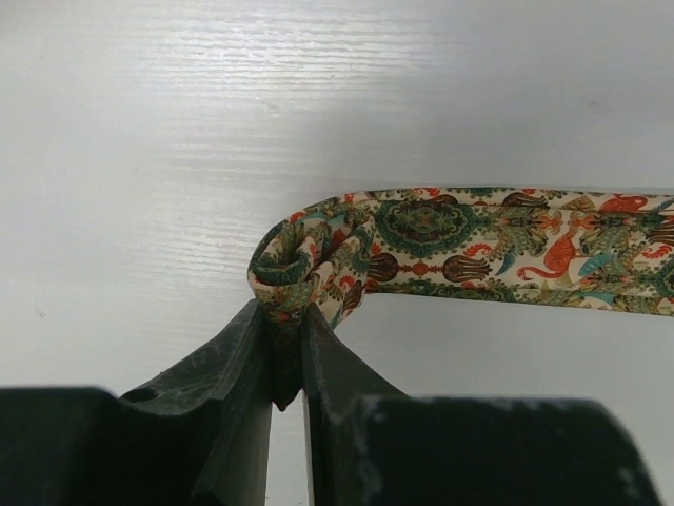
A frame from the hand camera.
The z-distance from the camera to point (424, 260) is 19.1 cm.
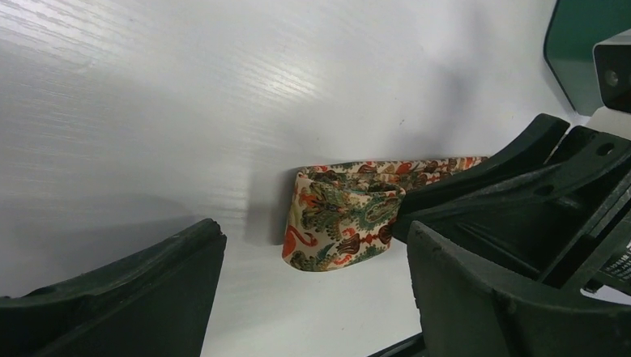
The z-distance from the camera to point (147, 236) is 14.0 cm.
